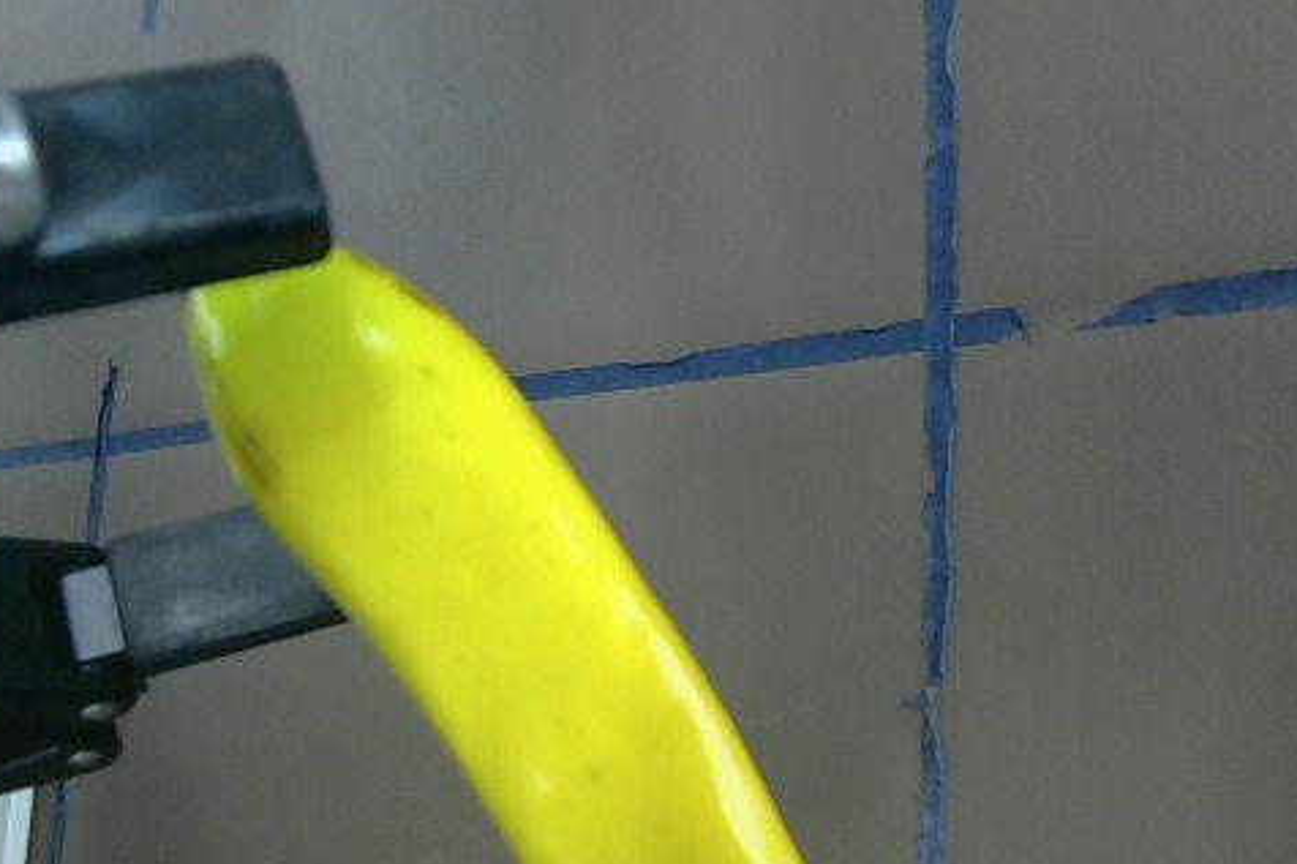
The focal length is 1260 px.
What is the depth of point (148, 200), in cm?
9.8
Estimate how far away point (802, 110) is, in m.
0.41
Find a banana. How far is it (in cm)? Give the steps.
Pixel: (380, 442)
Edges: (480, 796), (698, 672)
Size in the image = sqrt((698 - 480)**2 + (796 - 672)**2) = 251 px
True size ~ 2.2 cm
Distance from the camera = focal length * true size / size in the image = 1260 * 2.2 / 251 = 11.0 cm
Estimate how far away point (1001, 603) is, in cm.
35.4
